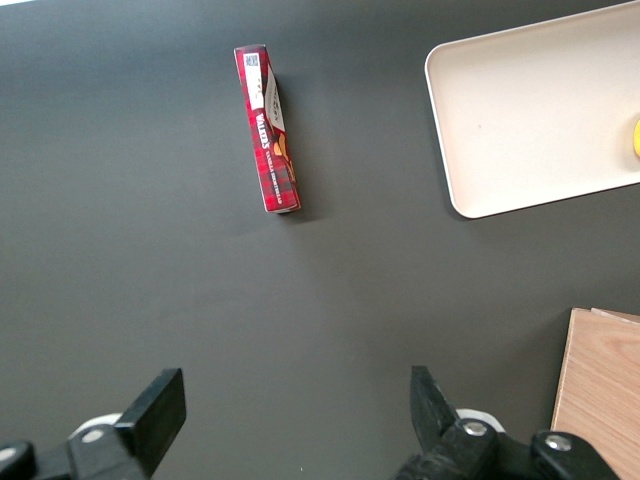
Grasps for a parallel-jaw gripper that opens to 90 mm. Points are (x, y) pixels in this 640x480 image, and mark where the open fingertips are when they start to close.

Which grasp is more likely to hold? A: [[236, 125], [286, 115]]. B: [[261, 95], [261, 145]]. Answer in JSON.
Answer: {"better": "A", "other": "too_narrow"}

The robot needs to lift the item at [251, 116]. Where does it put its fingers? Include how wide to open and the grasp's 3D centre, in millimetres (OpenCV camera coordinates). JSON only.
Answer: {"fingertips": [[239, 145], [288, 128]], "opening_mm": 70, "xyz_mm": [-80, -146, 524]}

